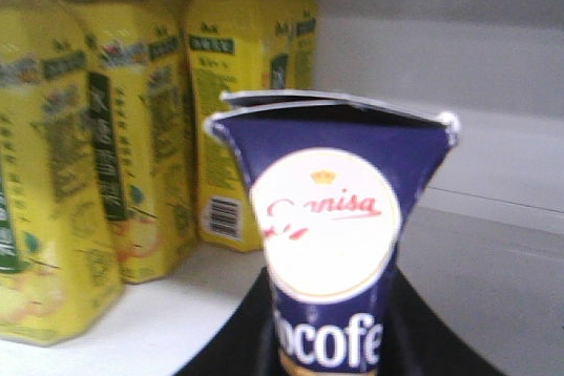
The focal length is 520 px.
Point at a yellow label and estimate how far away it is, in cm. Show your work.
Location: (55, 268)
Endpoints: (56, 7), (56, 340)
Size in the image = 340 - 7 = 333 px
Real size ≈ 17.0 cm
Depth = focal length × real size / size in the image = 520 × 17.0 / 333 = 26.5 cm
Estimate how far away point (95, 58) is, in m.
0.272
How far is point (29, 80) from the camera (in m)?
0.230
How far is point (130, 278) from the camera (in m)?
0.325
